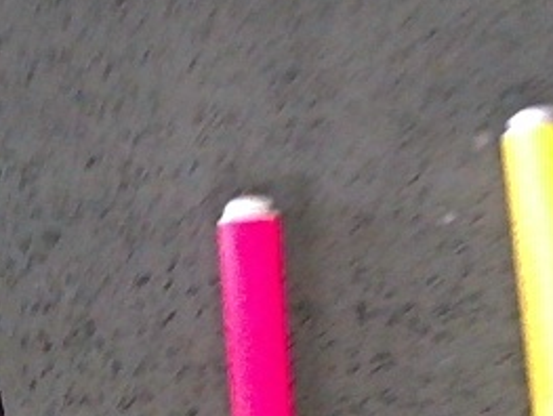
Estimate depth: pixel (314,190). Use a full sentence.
From the viewpoint of this photo, pixel (314,190) is 224 mm away.

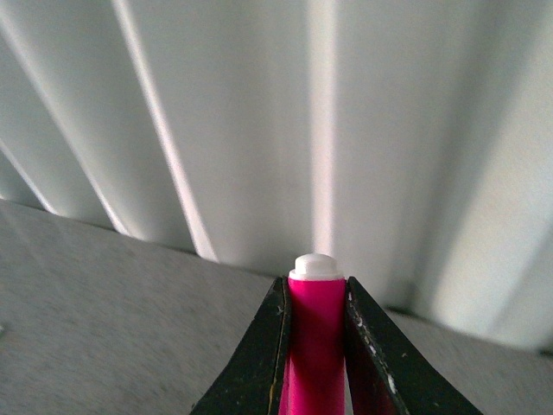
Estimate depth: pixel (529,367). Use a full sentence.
From the viewpoint of this photo, pixel (529,367) is 302 mm away.

